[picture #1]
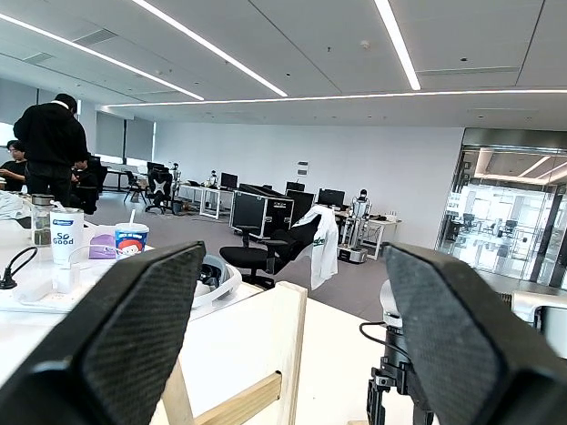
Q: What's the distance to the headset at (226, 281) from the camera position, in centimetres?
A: Approx. 73.6 cm
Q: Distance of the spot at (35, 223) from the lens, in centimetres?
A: Approx. 98.9 cm
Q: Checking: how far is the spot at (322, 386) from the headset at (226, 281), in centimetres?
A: Approx. 36.6 cm
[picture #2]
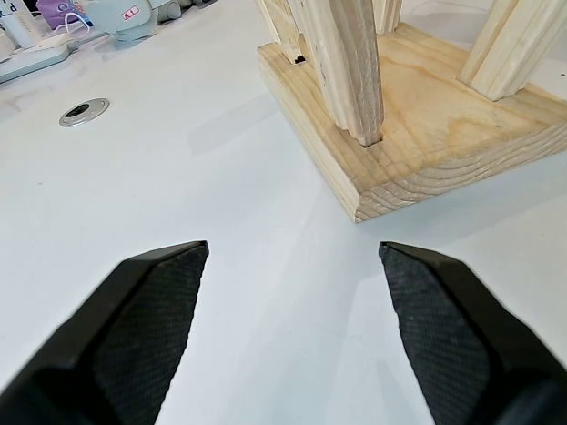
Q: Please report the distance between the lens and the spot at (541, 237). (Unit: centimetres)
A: Approx. 13.0 cm
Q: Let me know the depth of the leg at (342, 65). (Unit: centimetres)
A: Approx. 13.0 cm
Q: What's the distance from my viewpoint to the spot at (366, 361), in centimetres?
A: Approx. 10.9 cm
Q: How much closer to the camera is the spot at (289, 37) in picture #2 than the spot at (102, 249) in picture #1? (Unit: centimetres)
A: 71.8 cm
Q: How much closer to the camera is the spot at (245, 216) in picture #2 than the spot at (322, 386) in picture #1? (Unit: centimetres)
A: 29.7 cm
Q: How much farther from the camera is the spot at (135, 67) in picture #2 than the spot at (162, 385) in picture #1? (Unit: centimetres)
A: 34.6 cm
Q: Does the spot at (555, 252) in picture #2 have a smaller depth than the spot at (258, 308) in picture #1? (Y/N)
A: Y
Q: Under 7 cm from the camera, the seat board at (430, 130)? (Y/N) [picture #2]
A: N
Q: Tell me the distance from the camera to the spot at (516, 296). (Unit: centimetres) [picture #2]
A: Approx. 11.5 cm
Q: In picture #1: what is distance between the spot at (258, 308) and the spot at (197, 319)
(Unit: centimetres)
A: Approx. 16.5 cm
